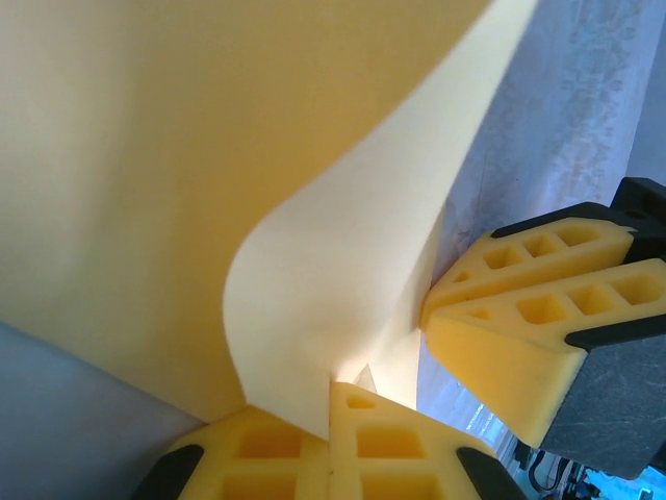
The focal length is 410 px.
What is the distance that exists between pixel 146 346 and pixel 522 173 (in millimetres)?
166

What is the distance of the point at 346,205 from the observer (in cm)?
8.3

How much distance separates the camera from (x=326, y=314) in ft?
0.290

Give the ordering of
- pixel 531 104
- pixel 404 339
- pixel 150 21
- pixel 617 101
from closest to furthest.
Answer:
pixel 150 21 → pixel 404 339 → pixel 531 104 → pixel 617 101

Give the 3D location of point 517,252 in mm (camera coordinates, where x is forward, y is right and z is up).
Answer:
(110, 52, 0)

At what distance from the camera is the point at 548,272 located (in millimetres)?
101

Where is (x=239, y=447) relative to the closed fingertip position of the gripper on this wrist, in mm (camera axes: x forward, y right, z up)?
(-27, -15, 3)

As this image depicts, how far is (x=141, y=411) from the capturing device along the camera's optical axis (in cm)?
6.1

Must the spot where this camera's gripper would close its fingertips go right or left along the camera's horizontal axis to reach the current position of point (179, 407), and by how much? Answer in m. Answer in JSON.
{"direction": "left", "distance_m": 0.025}

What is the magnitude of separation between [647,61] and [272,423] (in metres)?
0.482

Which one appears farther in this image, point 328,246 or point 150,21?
point 328,246

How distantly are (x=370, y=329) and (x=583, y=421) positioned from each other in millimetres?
50

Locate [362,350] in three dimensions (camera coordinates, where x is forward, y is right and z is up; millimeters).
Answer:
(105, 9, -25)

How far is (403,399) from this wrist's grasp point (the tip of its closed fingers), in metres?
0.049

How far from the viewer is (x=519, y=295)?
96 millimetres

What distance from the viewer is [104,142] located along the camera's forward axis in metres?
0.048

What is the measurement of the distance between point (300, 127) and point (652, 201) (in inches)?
4.14

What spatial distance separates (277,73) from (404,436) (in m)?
0.064

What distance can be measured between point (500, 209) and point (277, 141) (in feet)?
0.405

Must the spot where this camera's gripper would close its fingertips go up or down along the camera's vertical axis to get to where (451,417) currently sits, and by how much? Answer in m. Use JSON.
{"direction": "down", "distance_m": 0.039}

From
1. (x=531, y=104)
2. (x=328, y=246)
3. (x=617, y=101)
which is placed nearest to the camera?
(x=328, y=246)

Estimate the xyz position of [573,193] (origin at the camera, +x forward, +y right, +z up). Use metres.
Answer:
(0.269, 0.164, 0.040)

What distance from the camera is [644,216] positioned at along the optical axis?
11.0 centimetres

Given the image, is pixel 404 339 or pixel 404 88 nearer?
pixel 404 88

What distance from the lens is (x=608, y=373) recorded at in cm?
7.9

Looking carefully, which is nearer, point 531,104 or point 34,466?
point 34,466

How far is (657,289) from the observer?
8.4cm
